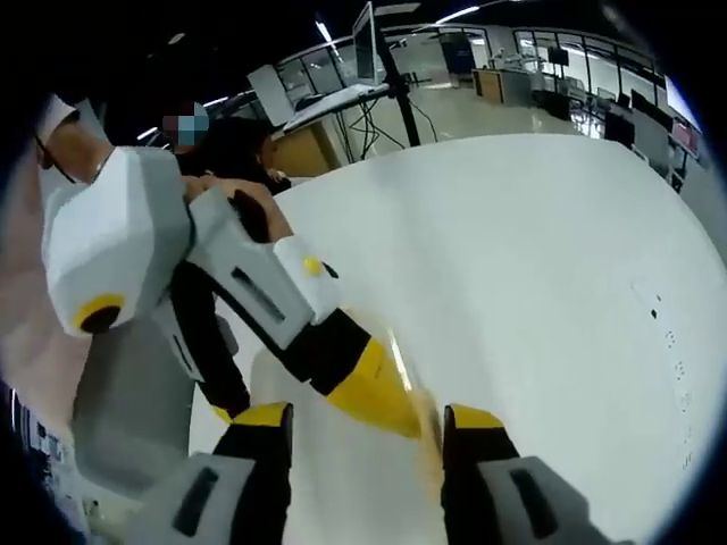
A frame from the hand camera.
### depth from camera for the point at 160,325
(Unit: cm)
approximately 10.8 cm

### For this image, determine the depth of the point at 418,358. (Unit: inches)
approximately 7.8 in

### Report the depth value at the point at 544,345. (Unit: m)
approximately 0.162 m

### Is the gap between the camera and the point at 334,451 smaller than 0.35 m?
yes

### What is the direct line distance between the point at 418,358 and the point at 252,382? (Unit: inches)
approximately 7.0 in

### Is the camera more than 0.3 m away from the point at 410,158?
yes

